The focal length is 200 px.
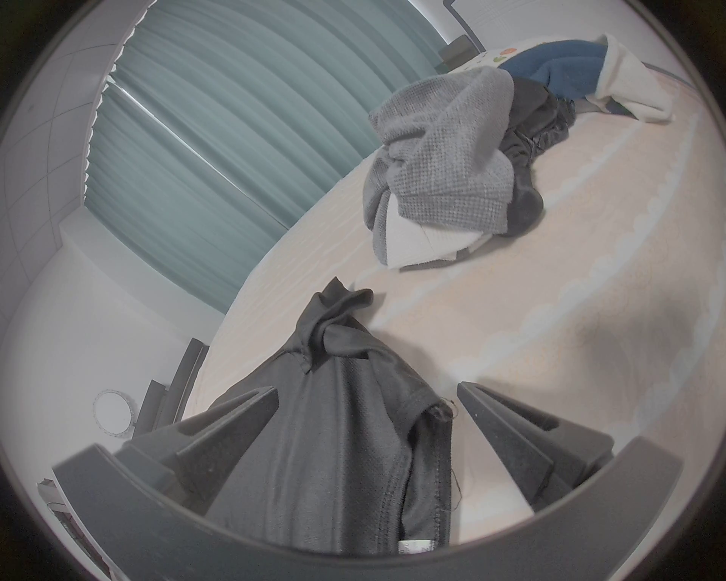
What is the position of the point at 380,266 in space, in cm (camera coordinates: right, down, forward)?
(2.2, -2.9, 22.7)

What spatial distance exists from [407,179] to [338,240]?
26.9cm

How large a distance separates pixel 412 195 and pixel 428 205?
0.55 inches

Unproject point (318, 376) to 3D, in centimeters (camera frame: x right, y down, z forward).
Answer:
(-4.4, 8.6, 18.5)

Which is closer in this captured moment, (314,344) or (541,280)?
(541,280)

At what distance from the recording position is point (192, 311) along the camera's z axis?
1882 mm

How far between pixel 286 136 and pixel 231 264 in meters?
1.286

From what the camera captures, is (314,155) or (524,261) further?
(314,155)

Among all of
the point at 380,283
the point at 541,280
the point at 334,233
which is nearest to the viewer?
the point at 541,280

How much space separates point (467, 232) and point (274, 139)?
4.792ft

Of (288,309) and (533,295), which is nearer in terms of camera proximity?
(533,295)

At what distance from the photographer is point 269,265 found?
88.7 centimetres

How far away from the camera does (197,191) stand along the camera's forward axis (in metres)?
1.177

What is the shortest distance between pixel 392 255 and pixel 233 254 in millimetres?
1926

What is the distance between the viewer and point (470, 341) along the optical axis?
11.3cm

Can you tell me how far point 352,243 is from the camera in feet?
1.067

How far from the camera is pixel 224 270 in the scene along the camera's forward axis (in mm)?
1751

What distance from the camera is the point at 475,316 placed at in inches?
4.70

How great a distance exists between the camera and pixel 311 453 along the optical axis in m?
0.135

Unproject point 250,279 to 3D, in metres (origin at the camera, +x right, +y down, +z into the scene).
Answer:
(-0.702, -0.075, 1.131)

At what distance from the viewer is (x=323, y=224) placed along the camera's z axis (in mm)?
566

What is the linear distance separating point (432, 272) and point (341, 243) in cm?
22.9

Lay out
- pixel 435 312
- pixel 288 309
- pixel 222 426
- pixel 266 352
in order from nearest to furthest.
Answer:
pixel 222 426
pixel 435 312
pixel 266 352
pixel 288 309
